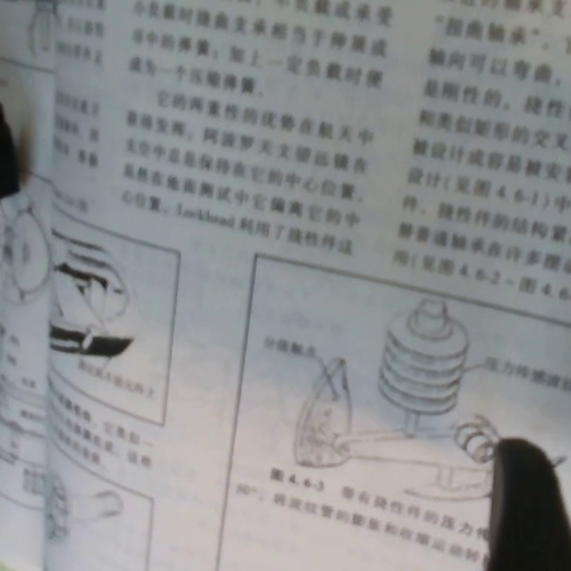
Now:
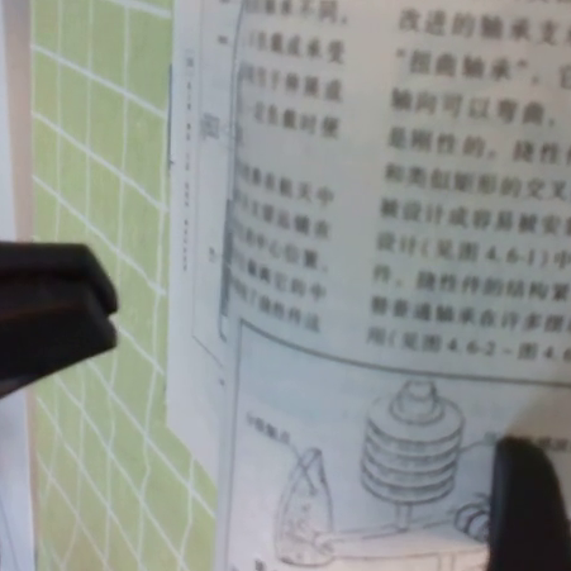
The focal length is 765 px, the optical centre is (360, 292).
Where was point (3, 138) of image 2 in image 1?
out of view
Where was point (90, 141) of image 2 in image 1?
out of view
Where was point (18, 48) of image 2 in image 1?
out of view
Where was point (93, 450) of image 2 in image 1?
out of view
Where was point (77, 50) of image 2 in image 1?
out of view
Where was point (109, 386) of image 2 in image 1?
out of view
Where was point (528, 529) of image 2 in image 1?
on the gripper
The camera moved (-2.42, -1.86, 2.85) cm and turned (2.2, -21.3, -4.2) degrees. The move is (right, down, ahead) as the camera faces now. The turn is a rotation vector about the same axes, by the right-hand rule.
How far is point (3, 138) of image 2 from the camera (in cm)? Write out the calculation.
Same point in image 1: out of view, so can't triangulate
Estimated depth ≈ 54.7 cm
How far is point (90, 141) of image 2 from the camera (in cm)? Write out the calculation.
Same point in image 1: out of view, so can't triangulate
Estimated depth ≈ 38.9 cm
